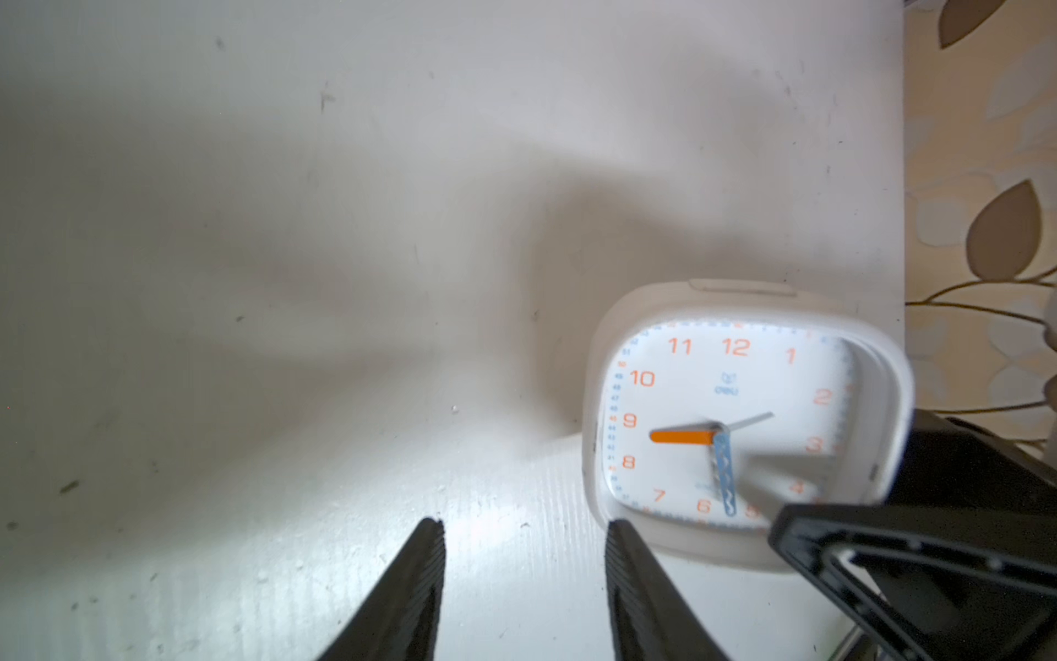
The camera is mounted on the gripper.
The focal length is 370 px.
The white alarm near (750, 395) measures 108 mm across.
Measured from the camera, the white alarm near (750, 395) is 136 mm away.
